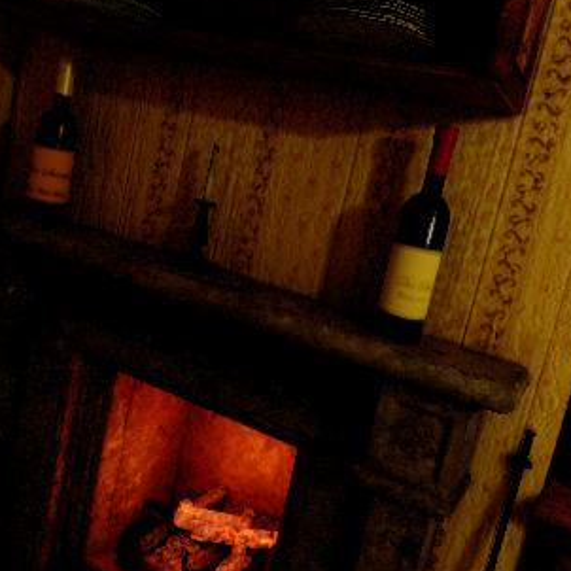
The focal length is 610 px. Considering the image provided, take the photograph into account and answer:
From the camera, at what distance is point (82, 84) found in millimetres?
1895

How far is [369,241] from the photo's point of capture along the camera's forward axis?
58.0 inches

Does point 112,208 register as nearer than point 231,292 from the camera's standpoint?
No

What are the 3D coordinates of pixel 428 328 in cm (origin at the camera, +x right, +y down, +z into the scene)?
(35, 10, 141)

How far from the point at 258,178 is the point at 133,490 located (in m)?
1.28

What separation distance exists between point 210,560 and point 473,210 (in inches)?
57.2

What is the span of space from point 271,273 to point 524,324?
0.66m

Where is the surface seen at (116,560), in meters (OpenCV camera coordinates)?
(-0.55, 0.92, 2.10)

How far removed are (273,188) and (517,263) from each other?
65 cm

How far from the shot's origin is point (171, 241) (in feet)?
5.80

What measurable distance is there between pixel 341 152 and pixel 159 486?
154 cm

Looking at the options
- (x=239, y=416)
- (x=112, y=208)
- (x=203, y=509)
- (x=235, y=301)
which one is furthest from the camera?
(x=203, y=509)

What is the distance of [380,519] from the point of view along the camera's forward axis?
4.44 feet

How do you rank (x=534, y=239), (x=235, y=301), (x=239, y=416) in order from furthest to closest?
1. (x=239, y=416)
2. (x=235, y=301)
3. (x=534, y=239)

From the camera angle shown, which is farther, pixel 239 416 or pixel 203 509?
pixel 203 509

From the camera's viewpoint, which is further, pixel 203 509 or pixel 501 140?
pixel 203 509

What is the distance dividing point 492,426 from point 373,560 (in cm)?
41

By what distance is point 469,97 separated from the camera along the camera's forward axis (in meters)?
1.22

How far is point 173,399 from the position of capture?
2.29m

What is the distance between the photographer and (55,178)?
70.6 inches

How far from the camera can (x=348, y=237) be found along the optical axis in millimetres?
1500

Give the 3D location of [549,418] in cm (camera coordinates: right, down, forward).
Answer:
(59, 30, 129)

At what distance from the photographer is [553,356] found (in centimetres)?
128
